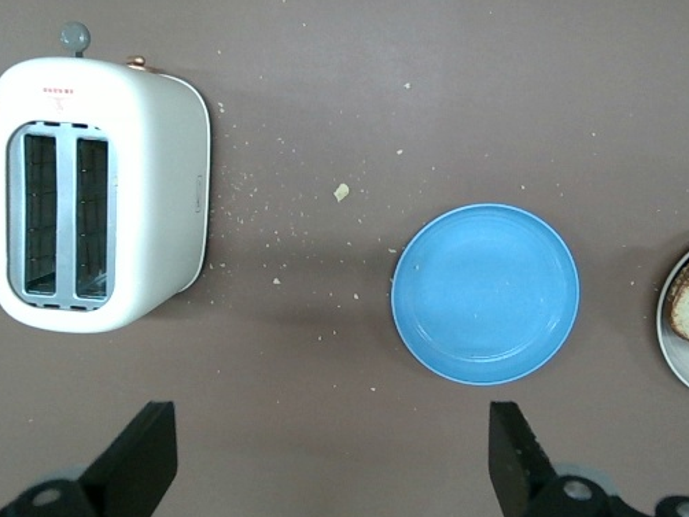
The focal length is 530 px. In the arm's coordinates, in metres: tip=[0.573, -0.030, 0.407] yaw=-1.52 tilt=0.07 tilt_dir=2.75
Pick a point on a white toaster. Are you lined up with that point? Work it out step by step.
White toaster: pixel (99, 144)
Going straight down, the gripper lands at: (370, 210)
Gap right in the picture ≈ -0.215 m
Gap up in the picture ≈ 0.079 m
Picture right, in the arm's axes = (cos(yaw), sin(yaw)) = (cos(-1.52), sin(-1.52)) = (0.051, -0.999)
Picture up, in the arm's axes = (-sin(yaw), cos(yaw)) = (0.999, 0.051)
Move = gap right × picture right + gap up × picture up = -0.215 × (0.051, -0.999) + 0.079 × (0.999, 0.051) = (0.068, 0.219) m
New position = tip + move = (0.573, -0.030) + (0.068, 0.219) = (0.641, 0.189) m
Length of the move = √(0.068² + 0.219²) = 0.229 m
Lined up (within 0.02 m)? 0.229 ≥ 0.02, so no
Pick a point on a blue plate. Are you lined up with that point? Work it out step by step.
Blue plate: pixel (487, 287)
Going straight down, the gripper lands at: (370, 210)
Gap right in the picture ≈ 0.126 m
Gap up in the picture ≈ -0.085 m
Picture right, in the arm's axes = (cos(yaw), sin(yaw)) = (cos(-1.52), sin(-1.52)) = (0.051, -0.999)
Picture up, in the arm's axes = (-sin(yaw), cos(yaw)) = (0.999, 0.051)
Move = gap right × picture right + gap up × picture up = 0.126 × (0.051, -0.999) + (-0.085) × (0.999, 0.051) = (-0.078, -0.130) m
New position = tip + move = (0.573, -0.030) + (-0.078, -0.130) = (0.495, -0.160) m
Length of the move = √((-0.078)² + (-0.130)²) = 0.152 m
Lined up (within 0.02 m)? 0.152 ≥ 0.02, so no
